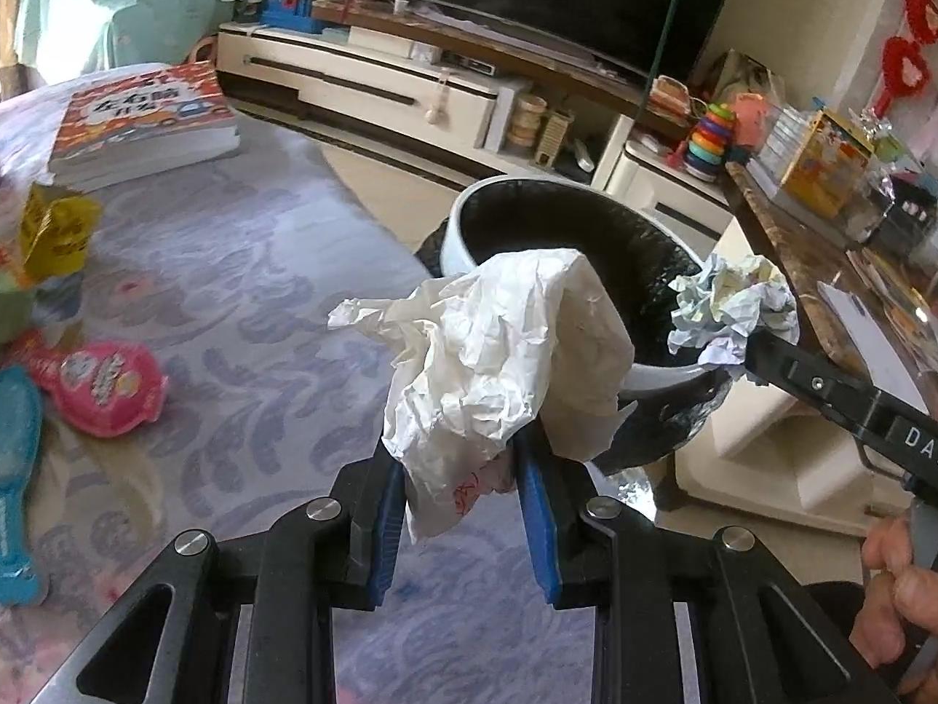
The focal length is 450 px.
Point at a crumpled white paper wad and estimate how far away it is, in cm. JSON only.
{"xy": [499, 350], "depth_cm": 9.5}
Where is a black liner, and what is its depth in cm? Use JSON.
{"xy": [477, 196], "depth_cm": 30.0}
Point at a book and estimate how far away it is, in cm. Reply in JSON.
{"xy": [142, 124], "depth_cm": 26.2}
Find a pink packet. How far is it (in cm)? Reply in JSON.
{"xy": [99, 386], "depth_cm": 13.8}
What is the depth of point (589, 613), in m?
0.141
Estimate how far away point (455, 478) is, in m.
0.096
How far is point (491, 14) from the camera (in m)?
1.211
